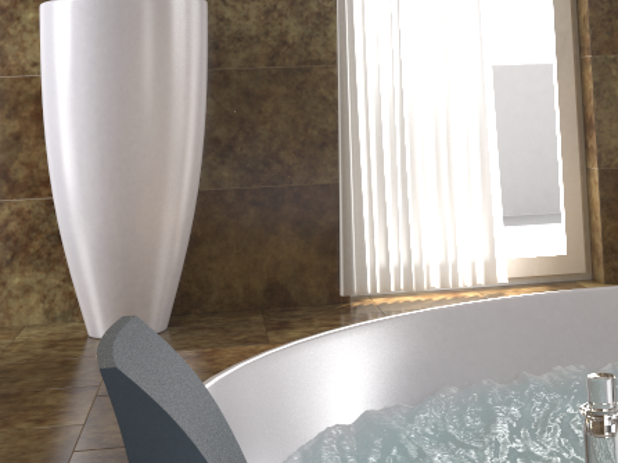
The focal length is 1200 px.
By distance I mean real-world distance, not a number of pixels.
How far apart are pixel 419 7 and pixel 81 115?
109cm

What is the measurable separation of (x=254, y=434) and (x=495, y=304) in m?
0.70

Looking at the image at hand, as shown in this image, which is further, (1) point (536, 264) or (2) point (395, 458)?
(1) point (536, 264)

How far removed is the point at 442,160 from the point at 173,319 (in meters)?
0.91

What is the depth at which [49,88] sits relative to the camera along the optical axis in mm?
3296

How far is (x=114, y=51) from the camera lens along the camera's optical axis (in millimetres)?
3191

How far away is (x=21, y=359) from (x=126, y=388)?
1.93m

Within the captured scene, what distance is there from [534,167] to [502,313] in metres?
4.14

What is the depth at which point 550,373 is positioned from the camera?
7.58 ft

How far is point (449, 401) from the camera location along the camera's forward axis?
2146 millimetres

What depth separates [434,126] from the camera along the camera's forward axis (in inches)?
145

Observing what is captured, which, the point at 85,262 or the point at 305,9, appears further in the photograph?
the point at 305,9

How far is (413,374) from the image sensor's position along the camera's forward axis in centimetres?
220

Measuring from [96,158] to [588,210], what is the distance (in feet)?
5.29

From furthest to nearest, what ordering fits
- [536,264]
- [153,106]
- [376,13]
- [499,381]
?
[536,264], [376,13], [153,106], [499,381]

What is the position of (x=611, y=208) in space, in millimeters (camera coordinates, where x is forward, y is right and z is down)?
(3796, 952, -64)

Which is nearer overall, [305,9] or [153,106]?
[153,106]

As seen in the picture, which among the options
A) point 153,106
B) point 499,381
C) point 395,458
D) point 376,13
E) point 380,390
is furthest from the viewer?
point 376,13

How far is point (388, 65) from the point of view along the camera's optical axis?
3647mm

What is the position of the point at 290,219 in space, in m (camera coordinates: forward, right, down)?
(3.72, -0.05, -0.04)

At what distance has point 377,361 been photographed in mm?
2170

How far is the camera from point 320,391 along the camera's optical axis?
204cm

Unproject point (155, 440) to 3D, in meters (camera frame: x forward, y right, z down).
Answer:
(1.35, -0.16, 0.21)
